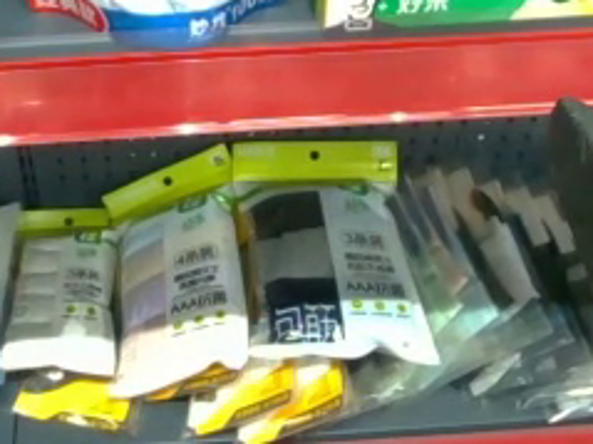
From this vantage point, how far off is the point at (105, 209)? -> About 0.820 m.
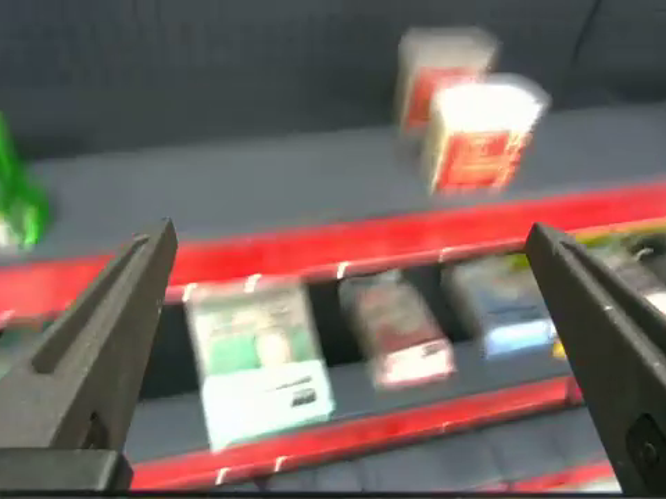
From this vantage point, how far off is the point at (422, 370)? -> About 0.715 m.
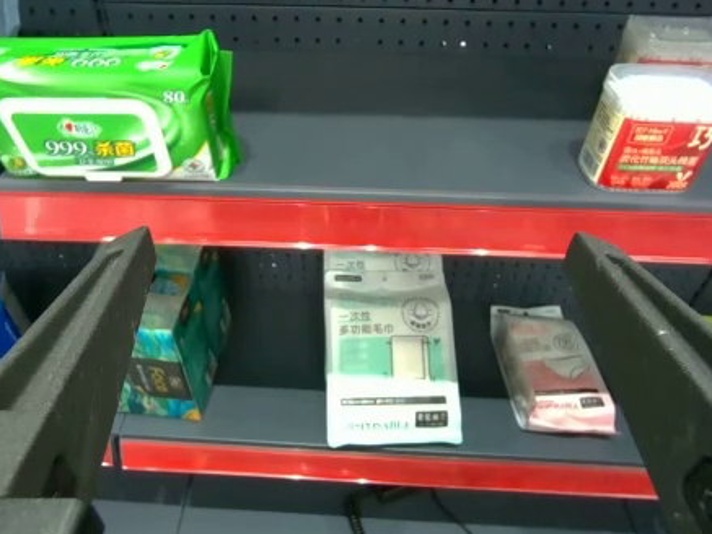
From this vantage point, how far off is the point at (641, 105)? -> About 0.401 m.
